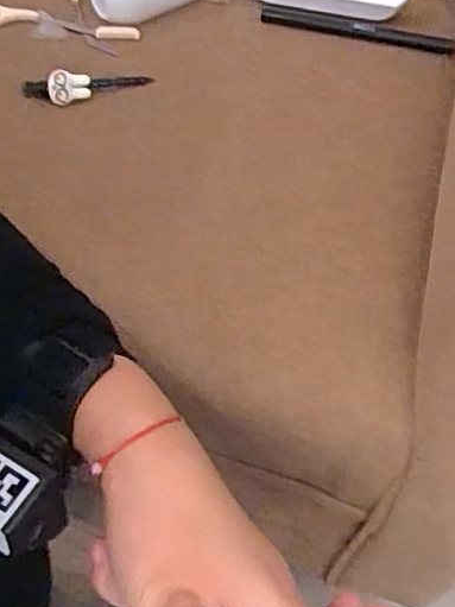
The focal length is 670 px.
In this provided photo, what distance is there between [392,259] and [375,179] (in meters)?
0.059

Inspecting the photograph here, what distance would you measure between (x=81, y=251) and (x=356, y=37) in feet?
0.864

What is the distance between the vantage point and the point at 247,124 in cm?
43.1

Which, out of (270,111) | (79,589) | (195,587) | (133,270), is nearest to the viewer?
(195,587)

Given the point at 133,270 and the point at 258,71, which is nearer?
the point at 133,270

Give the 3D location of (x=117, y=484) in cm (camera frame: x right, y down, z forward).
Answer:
(-4.5, 7.3, 27.2)

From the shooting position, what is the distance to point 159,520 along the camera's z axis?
0.261m

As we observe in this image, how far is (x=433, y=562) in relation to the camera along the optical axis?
44.3 centimetres

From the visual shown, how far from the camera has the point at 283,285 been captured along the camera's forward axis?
0.364 m

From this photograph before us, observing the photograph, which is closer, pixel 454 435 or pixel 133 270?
pixel 454 435

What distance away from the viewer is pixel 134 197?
394 millimetres

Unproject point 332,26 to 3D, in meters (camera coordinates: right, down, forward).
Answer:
(0.078, -0.205, 0.489)

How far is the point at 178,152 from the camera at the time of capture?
0.415m

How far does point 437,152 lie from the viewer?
40.6 centimetres

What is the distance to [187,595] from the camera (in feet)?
0.822

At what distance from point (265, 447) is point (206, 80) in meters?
0.249

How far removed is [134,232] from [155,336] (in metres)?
0.064

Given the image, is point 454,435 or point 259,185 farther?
point 259,185

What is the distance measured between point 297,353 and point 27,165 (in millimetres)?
202

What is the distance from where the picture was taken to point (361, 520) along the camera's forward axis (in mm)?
431

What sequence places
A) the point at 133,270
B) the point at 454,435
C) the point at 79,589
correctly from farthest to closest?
the point at 79,589
the point at 133,270
the point at 454,435

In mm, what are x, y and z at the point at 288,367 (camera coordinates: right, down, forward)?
(32, 34, 353)

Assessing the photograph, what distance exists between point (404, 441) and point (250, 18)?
1.086ft
